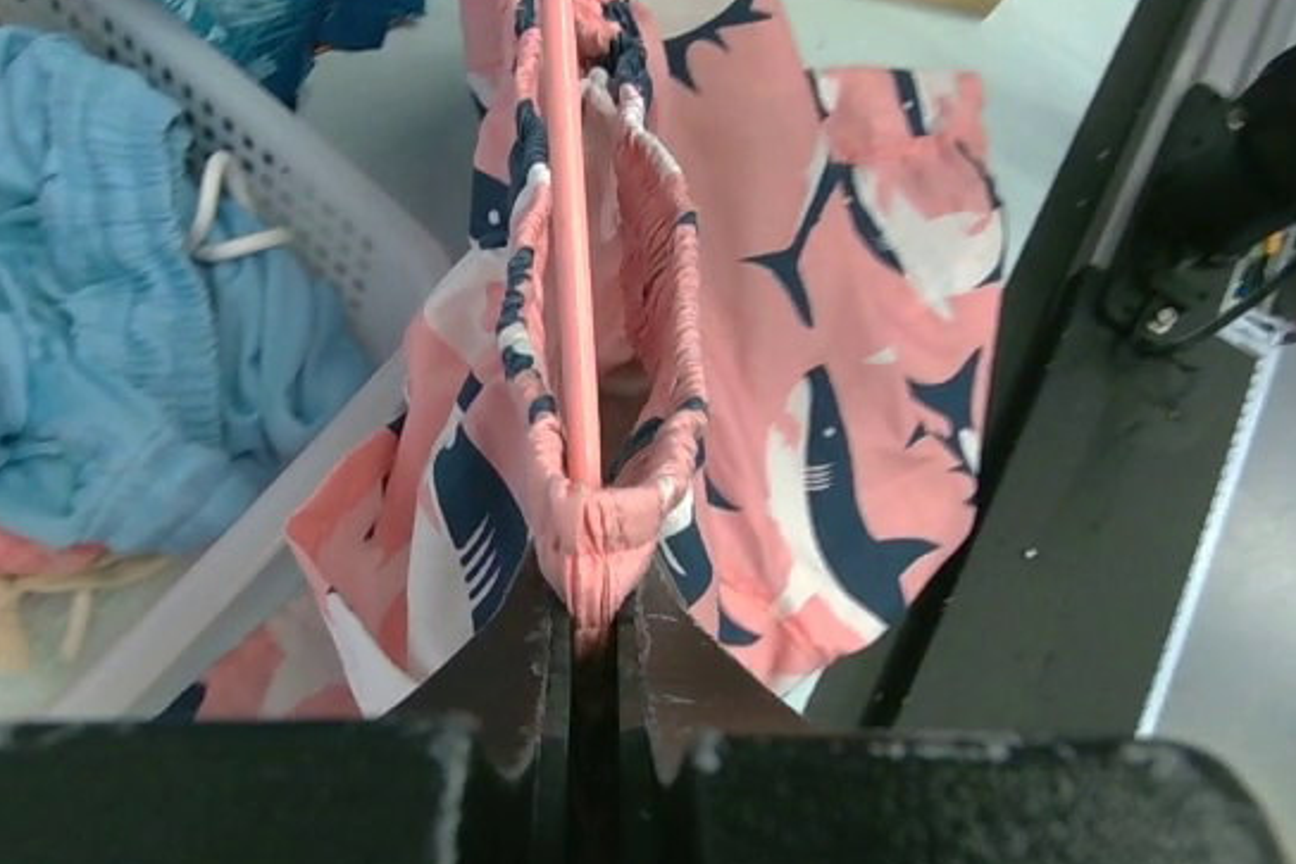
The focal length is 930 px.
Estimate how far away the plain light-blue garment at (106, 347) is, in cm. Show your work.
Real size ≈ 18.6 cm
Edges: (106, 63), (106, 546)
Size in pixels = 546 - 63 = 483 px
Distance from the camera = focal length · real size / size in pixels = 930 · 18.6 / 483 = 35.8 cm
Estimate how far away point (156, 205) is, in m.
0.353
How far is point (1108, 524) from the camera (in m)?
0.504
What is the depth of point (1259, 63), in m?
0.625
